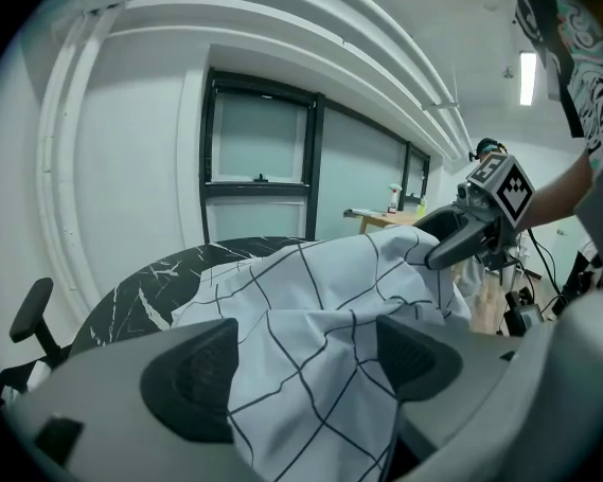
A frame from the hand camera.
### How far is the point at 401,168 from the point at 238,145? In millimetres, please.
2188

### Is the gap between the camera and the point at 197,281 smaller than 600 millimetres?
Yes.

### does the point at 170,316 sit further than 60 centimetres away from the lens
No.

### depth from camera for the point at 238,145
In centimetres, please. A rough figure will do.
104

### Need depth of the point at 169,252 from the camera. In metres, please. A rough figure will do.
0.76

